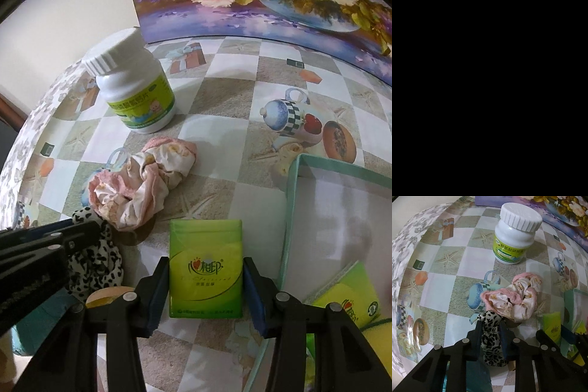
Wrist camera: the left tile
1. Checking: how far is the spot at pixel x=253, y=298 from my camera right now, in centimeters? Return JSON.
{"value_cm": 7.7}
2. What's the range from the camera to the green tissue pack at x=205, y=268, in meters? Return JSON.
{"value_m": 0.101}
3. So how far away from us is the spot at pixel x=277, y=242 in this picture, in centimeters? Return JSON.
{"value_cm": 12.1}
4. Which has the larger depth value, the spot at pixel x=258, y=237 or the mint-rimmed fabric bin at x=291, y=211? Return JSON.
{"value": "spot at pixel x=258, y=237"}
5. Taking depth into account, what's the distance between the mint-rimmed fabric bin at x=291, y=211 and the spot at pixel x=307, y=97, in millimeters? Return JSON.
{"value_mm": 145}
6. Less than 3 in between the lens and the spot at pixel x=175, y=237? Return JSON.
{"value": false}
